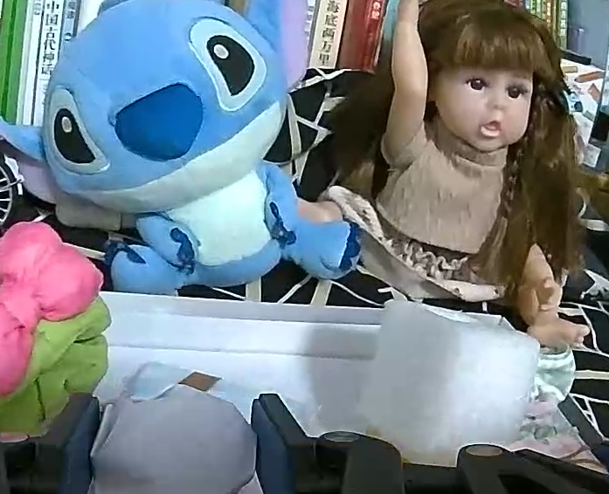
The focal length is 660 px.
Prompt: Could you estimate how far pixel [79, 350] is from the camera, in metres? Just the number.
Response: 0.26

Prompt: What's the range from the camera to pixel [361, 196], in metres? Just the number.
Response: 0.49

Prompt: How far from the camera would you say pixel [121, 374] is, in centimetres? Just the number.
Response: 31

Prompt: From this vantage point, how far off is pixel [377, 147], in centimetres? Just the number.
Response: 49

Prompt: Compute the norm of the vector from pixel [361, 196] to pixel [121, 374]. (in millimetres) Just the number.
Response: 249

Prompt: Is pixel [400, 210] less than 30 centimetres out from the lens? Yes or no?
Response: No.

